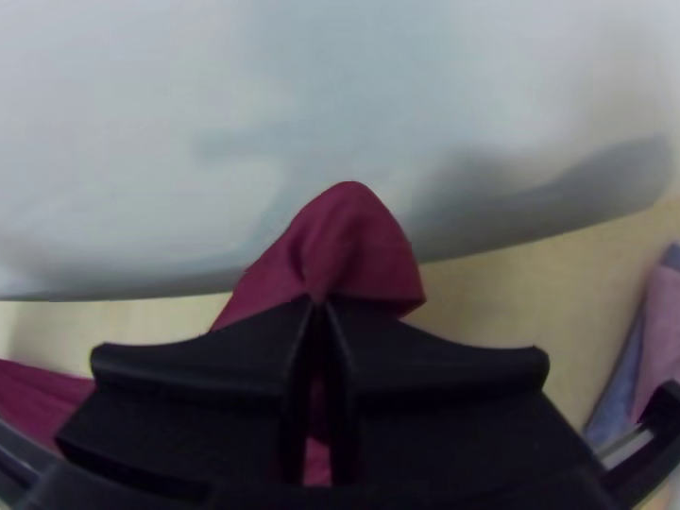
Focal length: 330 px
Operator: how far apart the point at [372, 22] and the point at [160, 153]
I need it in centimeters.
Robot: 13.6cm.
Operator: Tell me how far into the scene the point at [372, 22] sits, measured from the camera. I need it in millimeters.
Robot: 112mm.
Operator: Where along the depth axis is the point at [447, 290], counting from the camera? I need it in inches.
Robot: 7.8in.
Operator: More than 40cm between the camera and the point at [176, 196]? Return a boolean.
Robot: False
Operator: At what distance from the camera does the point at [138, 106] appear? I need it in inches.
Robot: 5.1in.
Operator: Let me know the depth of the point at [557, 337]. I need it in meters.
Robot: 0.168m.
